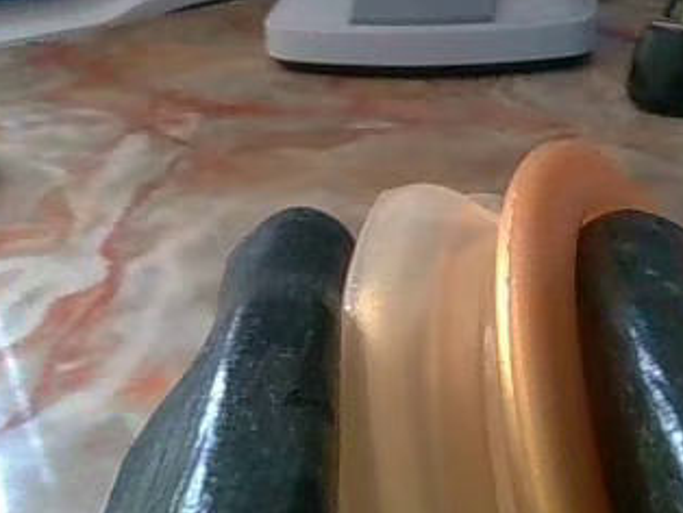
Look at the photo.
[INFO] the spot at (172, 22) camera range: 646 mm
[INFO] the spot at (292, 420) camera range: 66 mm
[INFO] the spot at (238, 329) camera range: 77 mm
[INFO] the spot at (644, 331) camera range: 72 mm
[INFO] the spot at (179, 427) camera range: 66 mm
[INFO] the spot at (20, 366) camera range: 314 mm
